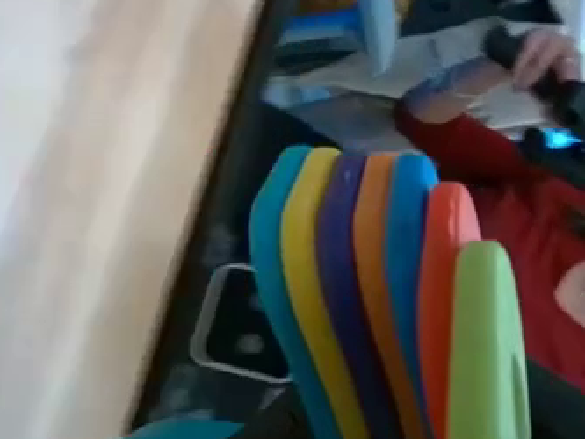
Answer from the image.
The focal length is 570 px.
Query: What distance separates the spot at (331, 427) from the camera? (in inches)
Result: 2.6 inches.
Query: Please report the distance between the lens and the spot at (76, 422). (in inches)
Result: 7.6 inches.
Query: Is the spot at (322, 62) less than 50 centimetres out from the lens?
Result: Nope.
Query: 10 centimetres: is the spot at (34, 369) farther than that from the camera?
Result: Yep.
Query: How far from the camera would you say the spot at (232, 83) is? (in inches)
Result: 10.5 inches.
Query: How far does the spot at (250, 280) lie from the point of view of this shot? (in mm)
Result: 241 millimetres.
